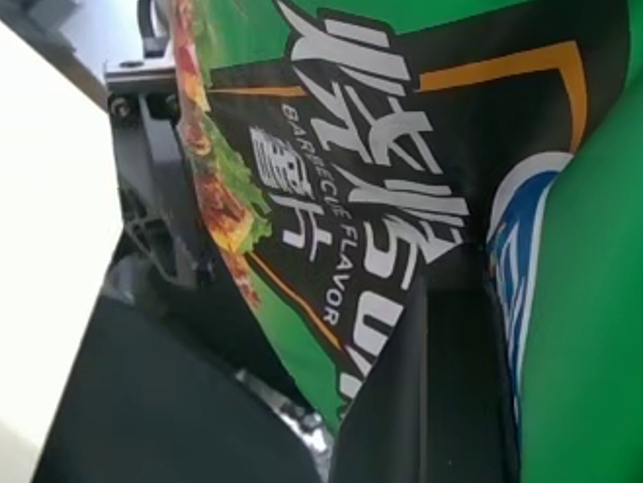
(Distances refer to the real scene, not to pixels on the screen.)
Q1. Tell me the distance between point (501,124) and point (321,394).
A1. 3.2 in.

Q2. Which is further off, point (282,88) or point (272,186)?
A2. Point (272,186).

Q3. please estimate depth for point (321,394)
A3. 5.6 in.

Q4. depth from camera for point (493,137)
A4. 3.0 in.

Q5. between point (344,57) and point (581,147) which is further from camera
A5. Point (344,57).

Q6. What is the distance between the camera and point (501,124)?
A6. 2.9 in.

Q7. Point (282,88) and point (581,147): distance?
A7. 2.2 in.

